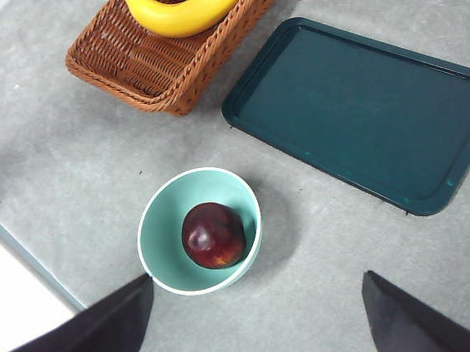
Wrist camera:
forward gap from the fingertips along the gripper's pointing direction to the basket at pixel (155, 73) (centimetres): 41.2
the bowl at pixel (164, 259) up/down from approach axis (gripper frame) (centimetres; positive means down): 11.5
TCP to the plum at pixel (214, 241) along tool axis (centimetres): 18.5
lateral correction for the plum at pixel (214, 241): left
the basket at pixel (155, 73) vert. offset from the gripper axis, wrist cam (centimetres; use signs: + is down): -4.6
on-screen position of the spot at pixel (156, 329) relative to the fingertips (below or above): below
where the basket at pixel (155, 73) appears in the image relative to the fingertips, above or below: above
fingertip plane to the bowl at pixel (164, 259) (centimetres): 20.6
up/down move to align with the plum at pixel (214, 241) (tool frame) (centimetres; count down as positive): 8.3
